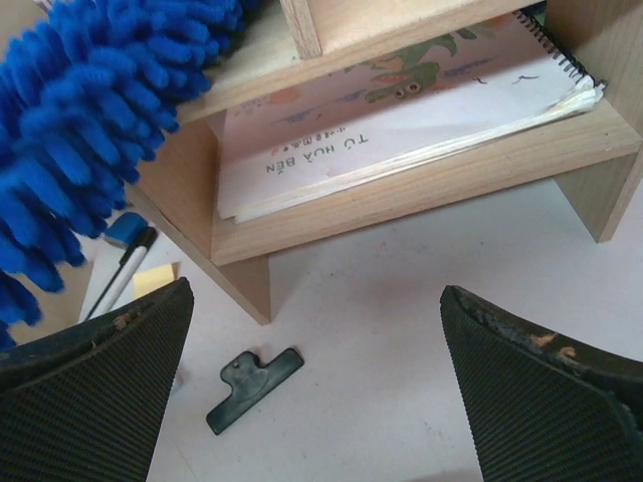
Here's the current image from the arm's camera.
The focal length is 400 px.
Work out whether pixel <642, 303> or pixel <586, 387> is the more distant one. pixel <642, 303>
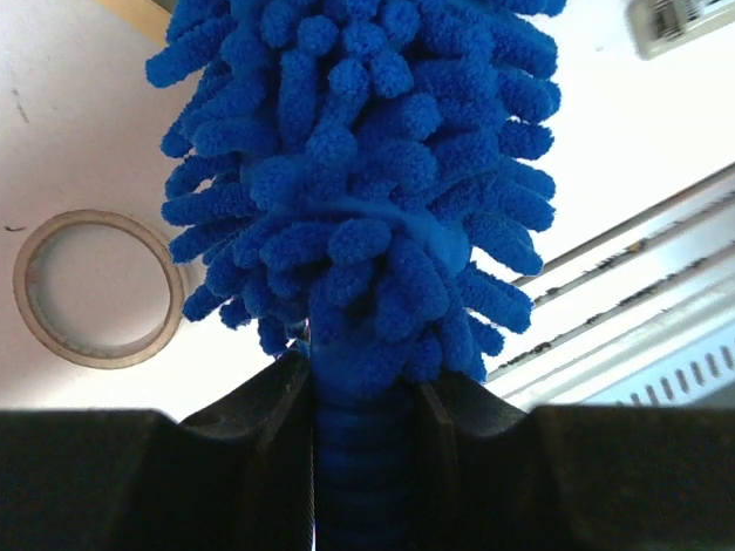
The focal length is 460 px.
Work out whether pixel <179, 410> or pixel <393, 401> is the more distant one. pixel <179, 410>
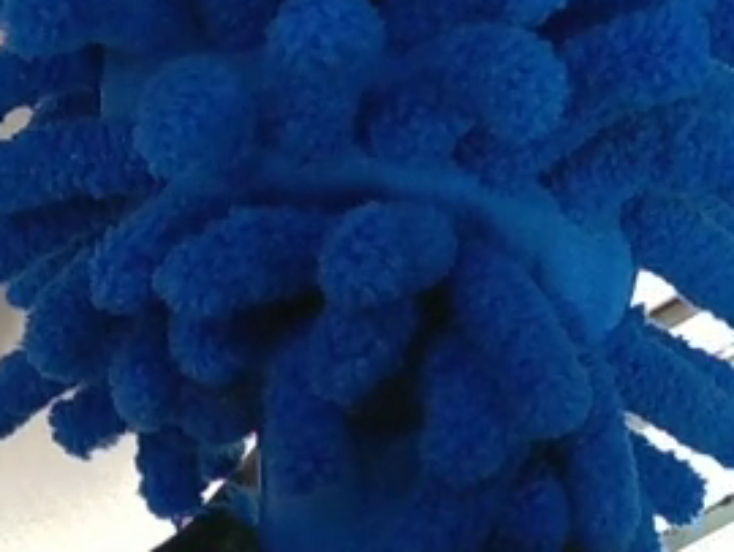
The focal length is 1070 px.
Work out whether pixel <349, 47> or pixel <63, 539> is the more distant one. pixel <63, 539>
